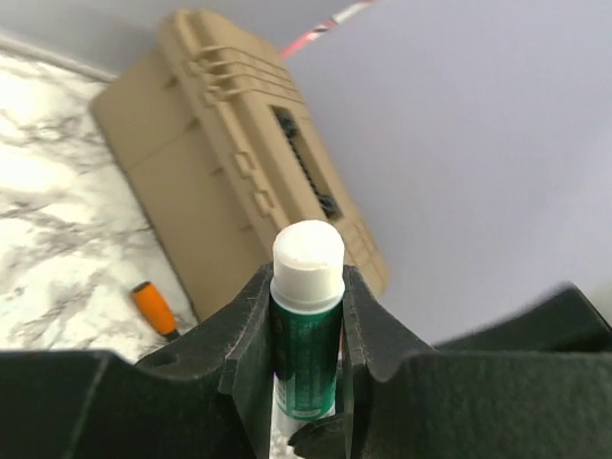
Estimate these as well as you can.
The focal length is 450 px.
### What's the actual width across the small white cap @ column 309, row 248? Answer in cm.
roughly 1.7cm

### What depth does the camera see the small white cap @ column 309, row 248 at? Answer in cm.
roughly 10.9cm

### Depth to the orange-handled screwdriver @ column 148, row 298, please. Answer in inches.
roughly 19.9in

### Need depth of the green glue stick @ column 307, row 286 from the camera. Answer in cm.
roughly 10.9cm

